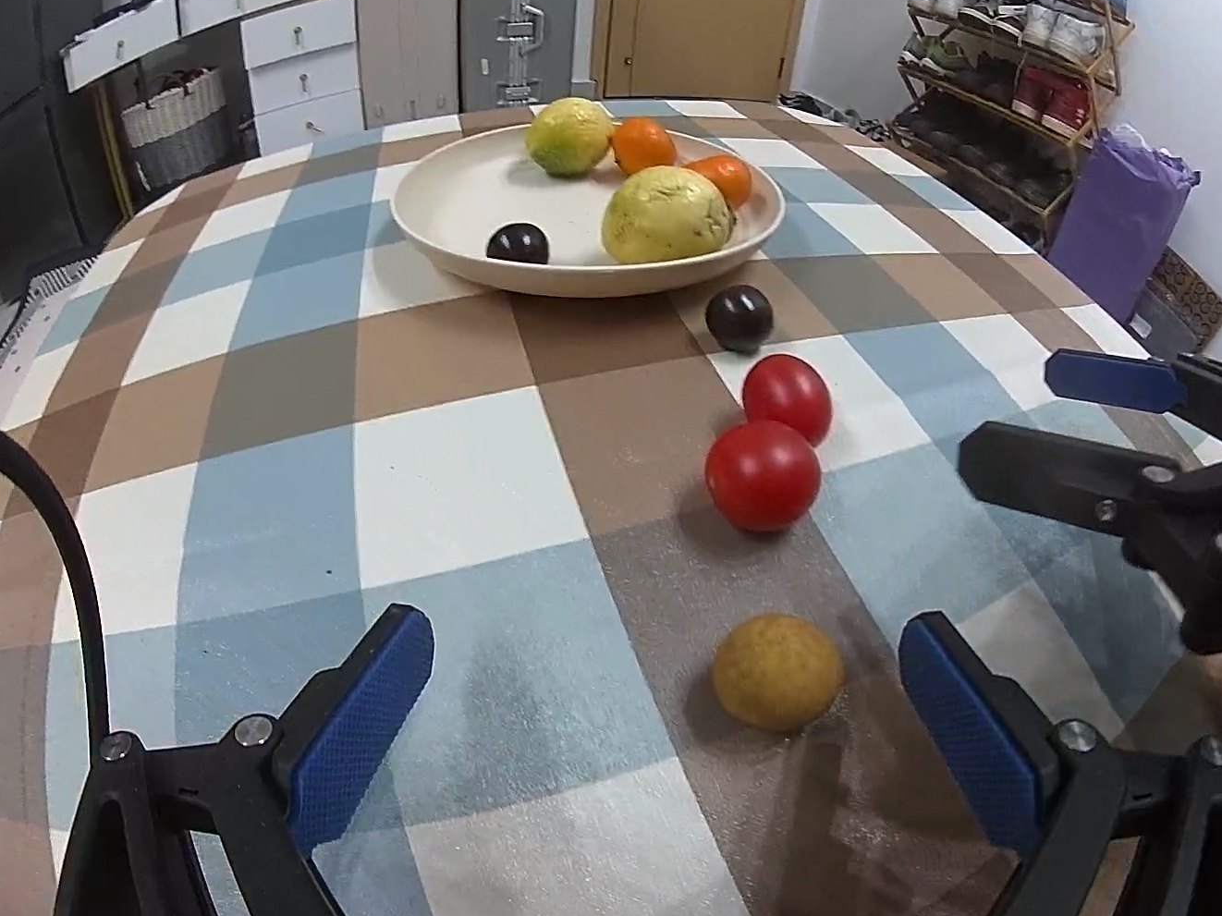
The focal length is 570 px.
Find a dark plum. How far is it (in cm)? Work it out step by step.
Pixel: (740, 317)
Edges: (715, 293), (763, 342)
Size in the image = √((763 − 715)² + (342 − 293)²) = 69 px
Physical size ≈ 2.9 cm
Distance = focal length × physical size / size in the image = 570 × 2.9 / 69 = 24.0 cm
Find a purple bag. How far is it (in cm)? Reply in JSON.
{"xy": [1115, 229], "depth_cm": 107.9}
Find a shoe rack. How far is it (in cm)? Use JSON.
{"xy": [999, 42], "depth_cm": 116.4}
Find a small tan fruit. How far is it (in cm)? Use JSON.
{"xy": [777, 673], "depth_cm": 12.1}
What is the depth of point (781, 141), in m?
0.489
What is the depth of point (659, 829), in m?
0.118
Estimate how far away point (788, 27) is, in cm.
215.8
